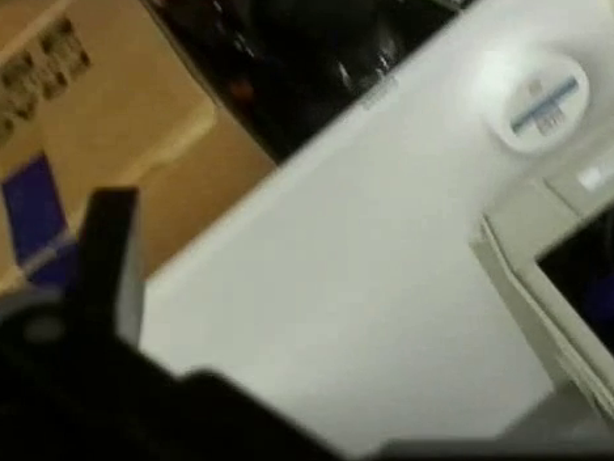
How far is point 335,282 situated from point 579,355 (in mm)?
176

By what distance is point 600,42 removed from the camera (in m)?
0.631

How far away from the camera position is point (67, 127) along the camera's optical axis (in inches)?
31.17

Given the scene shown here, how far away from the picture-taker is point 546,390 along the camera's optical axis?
81.3 cm

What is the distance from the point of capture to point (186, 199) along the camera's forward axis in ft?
2.304

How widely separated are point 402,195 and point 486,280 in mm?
117

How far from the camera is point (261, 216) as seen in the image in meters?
0.611

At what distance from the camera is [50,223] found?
0.720m

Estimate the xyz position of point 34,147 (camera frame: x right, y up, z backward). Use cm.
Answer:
(-23.2, 7.1, -80.0)

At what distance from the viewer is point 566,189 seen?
616mm

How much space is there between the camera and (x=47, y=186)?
754 mm

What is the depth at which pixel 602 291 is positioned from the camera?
63.7cm

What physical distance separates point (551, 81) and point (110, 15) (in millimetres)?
436

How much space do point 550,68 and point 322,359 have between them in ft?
0.850

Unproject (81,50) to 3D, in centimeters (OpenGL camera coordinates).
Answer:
(-20.6, 16.4, -85.6)

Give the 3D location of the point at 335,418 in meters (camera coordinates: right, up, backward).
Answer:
(0.021, -0.143, -0.742)

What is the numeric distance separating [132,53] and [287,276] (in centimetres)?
27.9

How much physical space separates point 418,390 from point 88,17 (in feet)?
1.502
